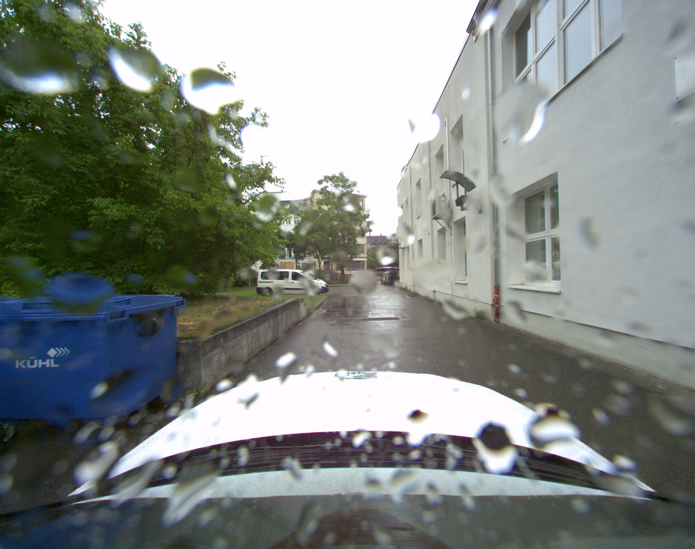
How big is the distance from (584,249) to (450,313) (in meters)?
5.04

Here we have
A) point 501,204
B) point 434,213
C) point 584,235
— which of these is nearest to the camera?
point 584,235

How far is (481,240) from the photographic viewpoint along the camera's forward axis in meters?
7.79

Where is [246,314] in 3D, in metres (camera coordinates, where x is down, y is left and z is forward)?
(0.82, 2.13, 5.22)

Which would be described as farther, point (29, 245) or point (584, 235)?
point (29, 245)

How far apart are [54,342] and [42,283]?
3.76 meters

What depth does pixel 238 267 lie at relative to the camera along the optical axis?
918cm

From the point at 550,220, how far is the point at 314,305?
9.19 meters

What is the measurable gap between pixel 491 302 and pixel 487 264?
3.52 feet

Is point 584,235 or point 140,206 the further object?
point 140,206

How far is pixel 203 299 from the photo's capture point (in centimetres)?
914

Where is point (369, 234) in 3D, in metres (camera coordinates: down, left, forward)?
(-5.41, -2.47, 36.77)

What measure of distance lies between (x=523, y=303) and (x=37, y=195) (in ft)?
32.1

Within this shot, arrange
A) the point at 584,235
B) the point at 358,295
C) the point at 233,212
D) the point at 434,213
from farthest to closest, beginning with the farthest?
the point at 358,295 → the point at 434,213 → the point at 233,212 → the point at 584,235

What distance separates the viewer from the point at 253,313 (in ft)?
18.0

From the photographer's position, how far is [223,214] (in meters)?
6.94

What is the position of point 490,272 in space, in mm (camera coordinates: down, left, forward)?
(-16, -3906, 7362)

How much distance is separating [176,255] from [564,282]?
9.15 metres

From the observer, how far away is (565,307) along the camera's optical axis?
16.0 ft

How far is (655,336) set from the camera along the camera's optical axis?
3.39 m

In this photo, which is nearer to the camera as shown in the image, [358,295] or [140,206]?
[140,206]

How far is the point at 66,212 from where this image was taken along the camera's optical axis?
576cm

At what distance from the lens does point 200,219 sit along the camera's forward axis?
23.3 feet
